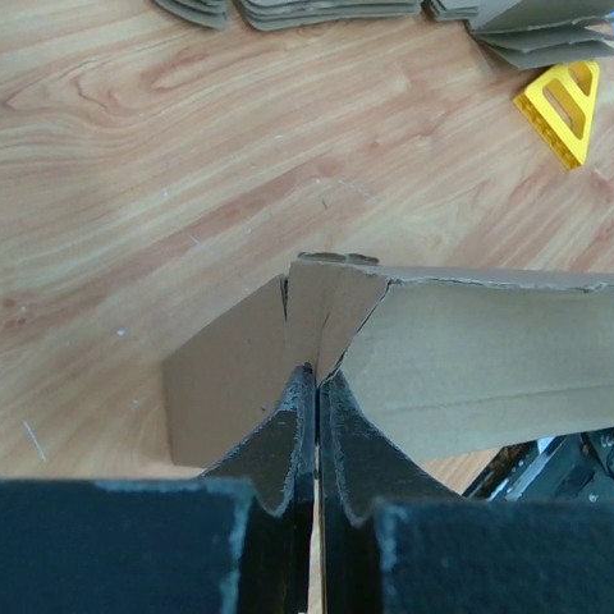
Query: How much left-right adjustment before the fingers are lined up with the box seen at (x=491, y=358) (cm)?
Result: right: 6.1
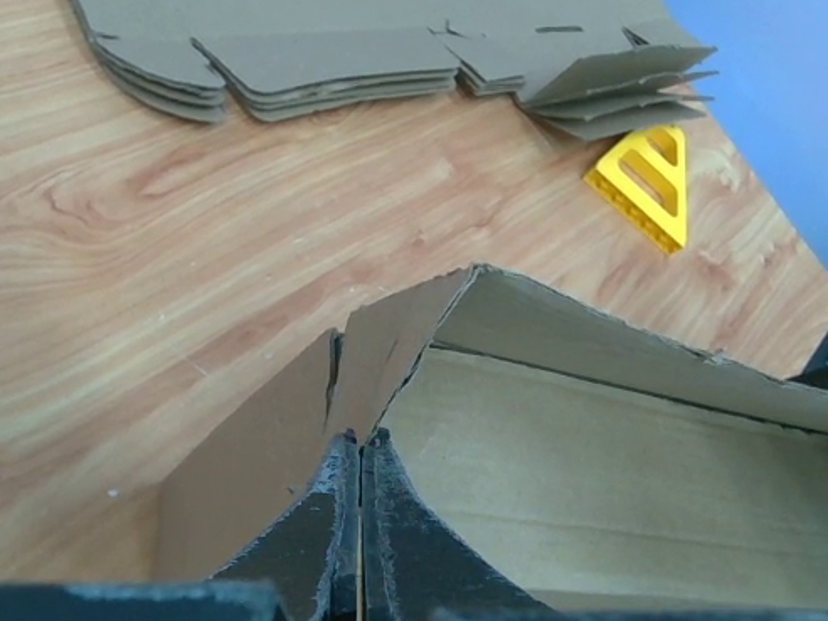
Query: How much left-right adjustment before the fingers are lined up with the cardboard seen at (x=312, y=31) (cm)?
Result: left: 3.6
